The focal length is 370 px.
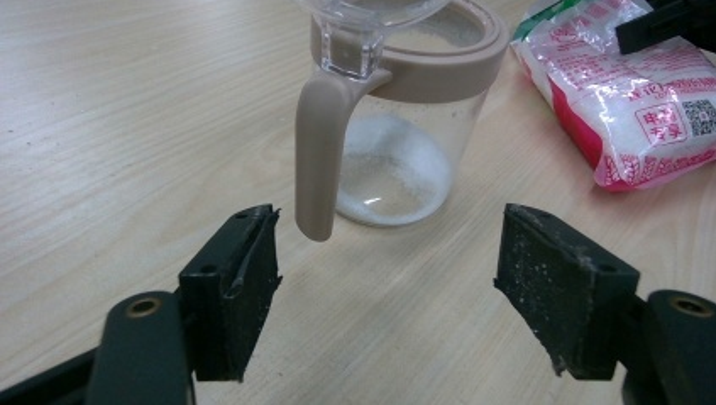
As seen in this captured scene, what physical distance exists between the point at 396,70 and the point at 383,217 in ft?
0.273

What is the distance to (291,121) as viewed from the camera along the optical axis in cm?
24.4

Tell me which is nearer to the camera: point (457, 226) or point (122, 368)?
point (122, 368)

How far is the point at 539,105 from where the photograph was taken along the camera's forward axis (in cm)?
28.6

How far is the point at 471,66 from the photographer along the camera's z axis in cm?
12.7

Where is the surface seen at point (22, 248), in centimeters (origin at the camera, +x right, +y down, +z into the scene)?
(-15.0, 2.0, 16.4)

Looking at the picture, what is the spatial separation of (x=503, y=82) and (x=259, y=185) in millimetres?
224

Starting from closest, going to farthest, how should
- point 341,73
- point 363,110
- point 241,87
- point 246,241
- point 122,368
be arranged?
point 122,368, point 246,241, point 341,73, point 363,110, point 241,87

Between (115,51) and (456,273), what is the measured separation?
0.976 feet

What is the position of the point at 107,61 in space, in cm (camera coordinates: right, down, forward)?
(-18.6, -10.4, 27.1)

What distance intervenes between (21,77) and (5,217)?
13.4 centimetres

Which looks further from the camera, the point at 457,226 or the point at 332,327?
the point at 457,226

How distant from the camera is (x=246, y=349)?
0.251 feet

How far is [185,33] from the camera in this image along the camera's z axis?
12.30 inches

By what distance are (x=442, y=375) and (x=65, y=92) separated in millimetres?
285

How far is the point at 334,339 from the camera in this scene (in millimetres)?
150

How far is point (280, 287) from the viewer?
163 millimetres

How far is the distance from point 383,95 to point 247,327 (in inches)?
3.52

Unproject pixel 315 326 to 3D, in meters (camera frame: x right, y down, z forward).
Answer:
(-0.018, 0.051, 0.153)

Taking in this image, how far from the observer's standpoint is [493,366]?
5.84 inches

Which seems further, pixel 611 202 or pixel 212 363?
pixel 611 202

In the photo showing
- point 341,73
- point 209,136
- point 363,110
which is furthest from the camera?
point 209,136

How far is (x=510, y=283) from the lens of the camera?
0.317 ft
